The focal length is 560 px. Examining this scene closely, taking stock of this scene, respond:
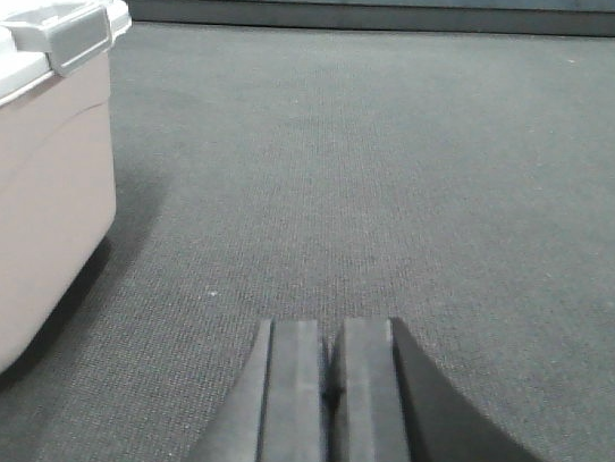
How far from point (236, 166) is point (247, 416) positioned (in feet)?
1.373

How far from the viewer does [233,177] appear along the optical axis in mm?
473

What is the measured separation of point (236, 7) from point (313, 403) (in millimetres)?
947

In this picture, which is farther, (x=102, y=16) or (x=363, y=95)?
(x=363, y=95)

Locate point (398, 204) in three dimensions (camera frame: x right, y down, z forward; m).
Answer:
(0.071, -0.020, 0.436)

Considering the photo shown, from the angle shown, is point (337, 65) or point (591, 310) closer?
point (591, 310)

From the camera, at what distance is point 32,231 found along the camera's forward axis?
0.879 feet

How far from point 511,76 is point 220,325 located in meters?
0.588

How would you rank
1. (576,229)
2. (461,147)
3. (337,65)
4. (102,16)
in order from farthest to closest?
(337,65) > (461,147) > (576,229) > (102,16)

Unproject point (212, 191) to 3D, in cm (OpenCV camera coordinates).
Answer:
(-7.5, -3.2, 45.1)

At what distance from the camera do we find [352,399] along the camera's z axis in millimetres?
92

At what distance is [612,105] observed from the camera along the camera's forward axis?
0.645 m

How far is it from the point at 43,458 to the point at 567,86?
0.687 m

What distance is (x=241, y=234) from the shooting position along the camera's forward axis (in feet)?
1.298

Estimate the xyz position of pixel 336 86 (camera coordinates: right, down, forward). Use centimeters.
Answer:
(3.6, -17.9, 69.2)

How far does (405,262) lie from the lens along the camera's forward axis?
0.367 m

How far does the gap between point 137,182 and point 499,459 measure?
429mm

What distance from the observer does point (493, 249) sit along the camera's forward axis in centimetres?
38.3

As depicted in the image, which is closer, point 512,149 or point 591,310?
point 591,310

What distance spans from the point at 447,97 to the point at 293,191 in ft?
0.998

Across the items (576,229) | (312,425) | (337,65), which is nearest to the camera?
(312,425)

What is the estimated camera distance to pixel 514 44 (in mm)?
883

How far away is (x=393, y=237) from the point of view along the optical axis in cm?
39.3
